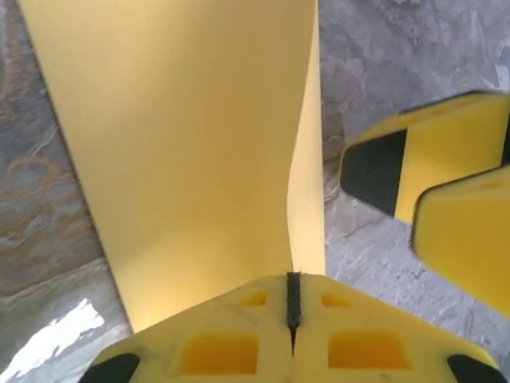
Question: Move the jaws to point at the yellow paper sheet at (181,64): how far each way?
Answer: Depth aside, aligning with the yellow paper sheet needs a move of 2.7cm left and 3.3cm up.

Question: How far ahead of your fingertips is the yellow paper sheet, counting only the way the gripper faces?
Answer: Counting only the direction the gripper points, the yellow paper sheet is ahead of the jaw tips by 4.2cm.

